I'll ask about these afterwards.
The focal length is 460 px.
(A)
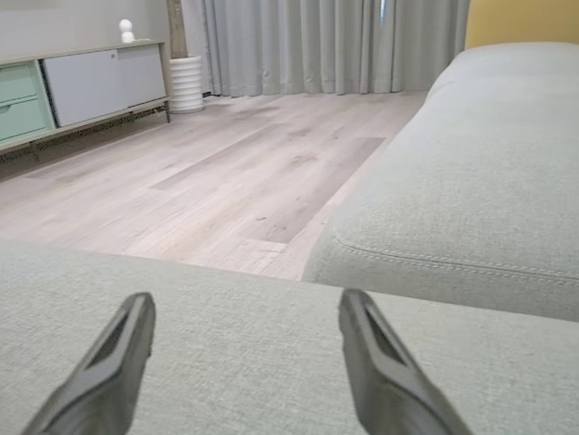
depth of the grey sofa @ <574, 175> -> about 0.52 m
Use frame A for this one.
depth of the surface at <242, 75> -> about 3.80 m
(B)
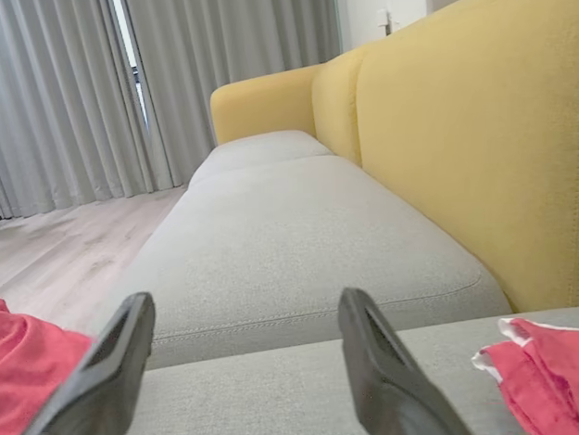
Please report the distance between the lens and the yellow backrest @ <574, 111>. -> about 0.48 m
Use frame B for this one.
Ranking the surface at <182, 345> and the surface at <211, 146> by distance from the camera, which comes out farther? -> the surface at <211, 146>
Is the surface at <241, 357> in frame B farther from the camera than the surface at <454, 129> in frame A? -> no
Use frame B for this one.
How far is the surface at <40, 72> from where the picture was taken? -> about 3.36 m
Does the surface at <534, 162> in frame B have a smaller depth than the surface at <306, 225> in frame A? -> yes
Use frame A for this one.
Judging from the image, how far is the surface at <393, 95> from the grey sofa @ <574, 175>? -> about 2.90 m
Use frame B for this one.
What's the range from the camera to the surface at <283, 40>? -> about 3.42 m
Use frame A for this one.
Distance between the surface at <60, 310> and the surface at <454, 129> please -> about 0.65 m
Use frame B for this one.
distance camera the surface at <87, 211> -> about 3.32 m
